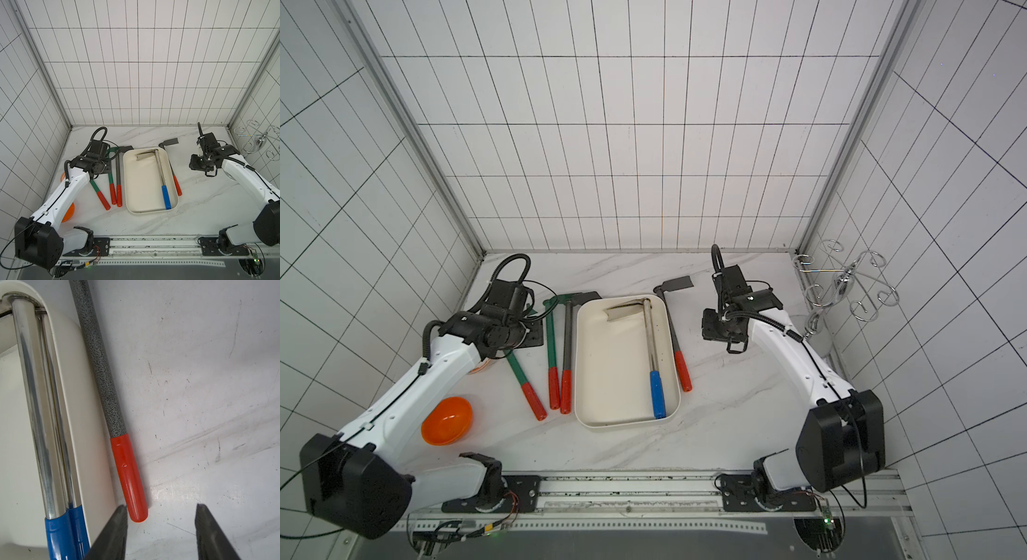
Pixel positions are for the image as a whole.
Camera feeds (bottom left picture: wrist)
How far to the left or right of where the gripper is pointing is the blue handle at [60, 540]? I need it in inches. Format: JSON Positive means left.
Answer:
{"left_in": 4.7}
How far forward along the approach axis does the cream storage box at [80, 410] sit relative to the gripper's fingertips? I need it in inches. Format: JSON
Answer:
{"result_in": 4.4}
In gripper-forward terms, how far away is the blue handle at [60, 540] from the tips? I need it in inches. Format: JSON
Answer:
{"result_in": 2.3}
